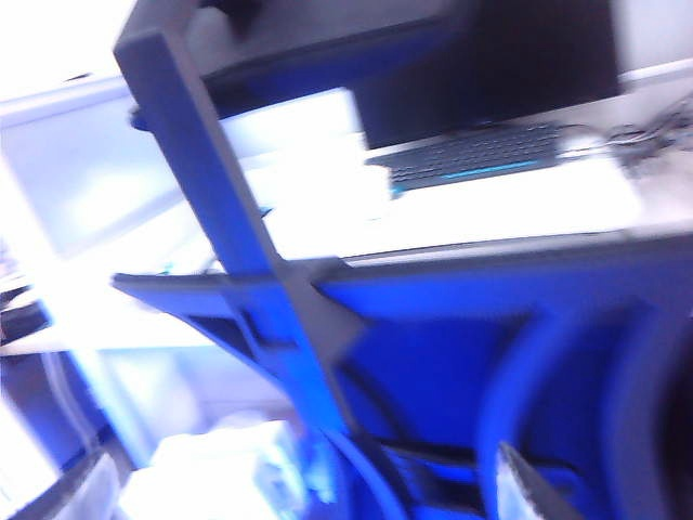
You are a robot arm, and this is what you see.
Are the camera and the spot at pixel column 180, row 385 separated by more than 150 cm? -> no
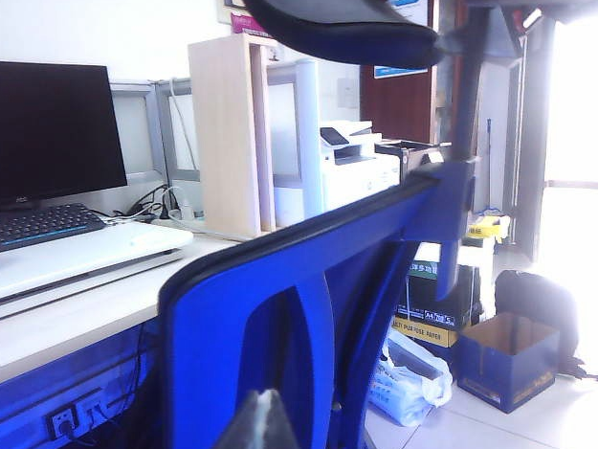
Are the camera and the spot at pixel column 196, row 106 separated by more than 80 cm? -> yes
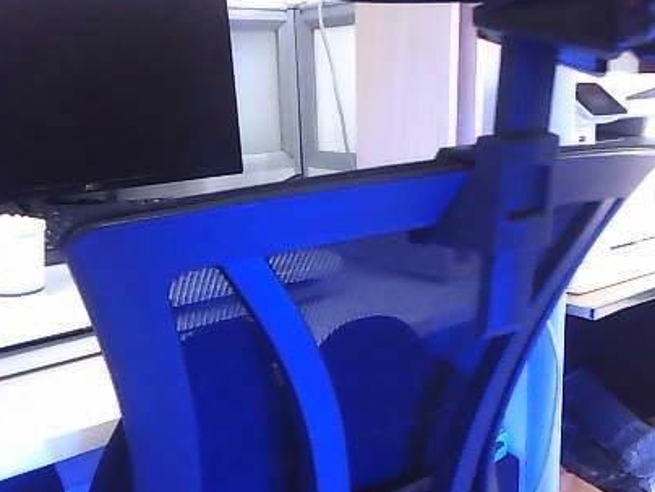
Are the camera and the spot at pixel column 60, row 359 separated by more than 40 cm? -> yes
